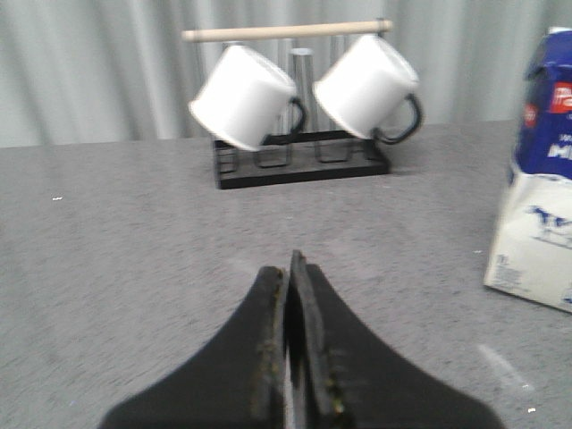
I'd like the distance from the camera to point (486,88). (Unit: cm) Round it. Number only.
76

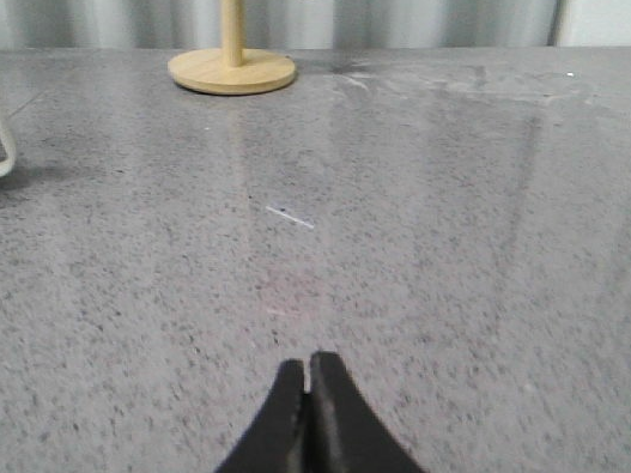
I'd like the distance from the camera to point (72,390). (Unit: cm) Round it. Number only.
23

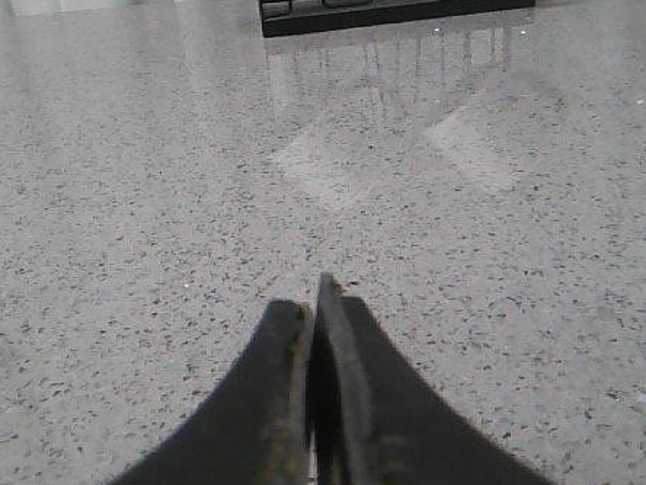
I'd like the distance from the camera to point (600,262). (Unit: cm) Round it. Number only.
26

